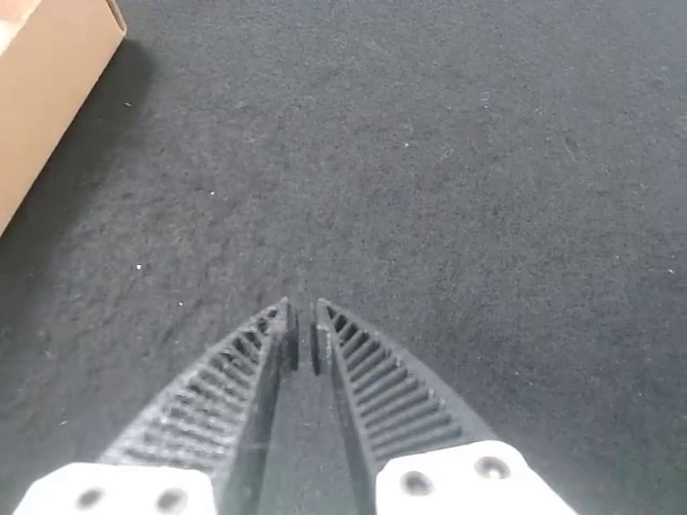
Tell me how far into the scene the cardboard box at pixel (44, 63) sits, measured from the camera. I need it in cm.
From the lens, the cardboard box at pixel (44, 63) is about 21.3 centimetres away.

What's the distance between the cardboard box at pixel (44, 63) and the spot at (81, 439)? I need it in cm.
The direct distance between the cardboard box at pixel (44, 63) and the spot at (81, 439) works out to 15.8 centimetres.

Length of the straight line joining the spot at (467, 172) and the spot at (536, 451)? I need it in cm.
The distance of the spot at (467, 172) from the spot at (536, 451) is about 11.6 centimetres.

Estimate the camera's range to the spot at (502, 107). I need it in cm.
The image puts the spot at (502, 107) at a depth of 23.2 centimetres.

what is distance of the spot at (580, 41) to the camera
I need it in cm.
The spot at (580, 41) sits 24.9 centimetres from the camera.

